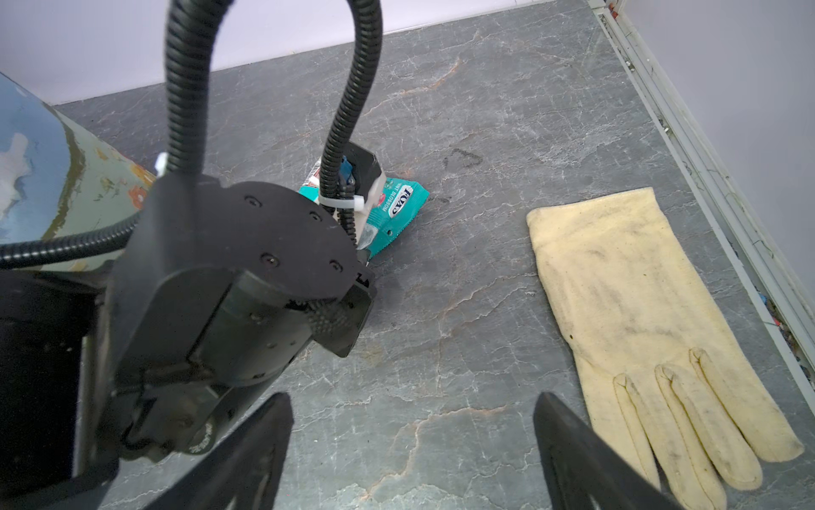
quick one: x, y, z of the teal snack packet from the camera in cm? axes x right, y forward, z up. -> (-0.9, 31.7, 4.8)
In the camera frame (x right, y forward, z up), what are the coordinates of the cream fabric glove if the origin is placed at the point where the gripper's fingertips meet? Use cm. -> (21.1, 13.2, -6.3)
